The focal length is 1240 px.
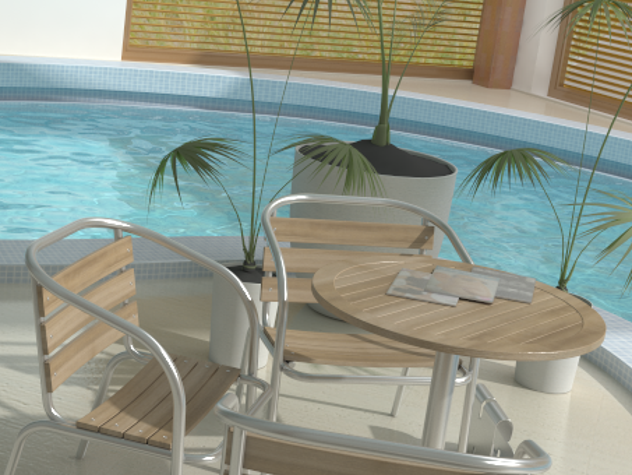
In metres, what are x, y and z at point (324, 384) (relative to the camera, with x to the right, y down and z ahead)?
(0.03, 0.51, 4.31)

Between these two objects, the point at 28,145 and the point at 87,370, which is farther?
the point at 28,145

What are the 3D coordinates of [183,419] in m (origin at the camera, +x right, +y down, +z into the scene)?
(-0.30, 0.41, 2.76)

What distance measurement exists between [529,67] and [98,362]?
9547mm

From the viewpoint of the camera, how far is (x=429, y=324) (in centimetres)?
278

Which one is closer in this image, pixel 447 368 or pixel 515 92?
pixel 447 368

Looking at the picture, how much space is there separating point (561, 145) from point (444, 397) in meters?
7.95

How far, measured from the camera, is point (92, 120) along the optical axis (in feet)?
32.4

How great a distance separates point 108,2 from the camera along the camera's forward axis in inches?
442

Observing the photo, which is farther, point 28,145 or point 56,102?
point 56,102

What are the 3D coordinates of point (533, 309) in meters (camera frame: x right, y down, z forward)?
(0.52, 0.17, 3.00)

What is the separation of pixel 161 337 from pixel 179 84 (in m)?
6.60

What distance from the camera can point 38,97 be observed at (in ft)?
34.3

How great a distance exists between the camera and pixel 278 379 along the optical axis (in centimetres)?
344

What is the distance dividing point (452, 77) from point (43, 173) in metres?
6.59

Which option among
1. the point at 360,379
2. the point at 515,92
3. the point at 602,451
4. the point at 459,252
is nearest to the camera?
the point at 360,379

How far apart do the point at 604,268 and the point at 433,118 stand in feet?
13.0

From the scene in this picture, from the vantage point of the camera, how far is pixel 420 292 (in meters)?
2.99

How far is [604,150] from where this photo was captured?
10468 millimetres

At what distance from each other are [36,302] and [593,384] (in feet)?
8.30

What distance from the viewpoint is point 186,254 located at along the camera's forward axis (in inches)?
130

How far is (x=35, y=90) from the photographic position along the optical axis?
34.2 ft

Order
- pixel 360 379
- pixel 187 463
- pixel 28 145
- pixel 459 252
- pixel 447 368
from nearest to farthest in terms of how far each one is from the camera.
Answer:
pixel 187 463, pixel 447 368, pixel 360 379, pixel 459 252, pixel 28 145
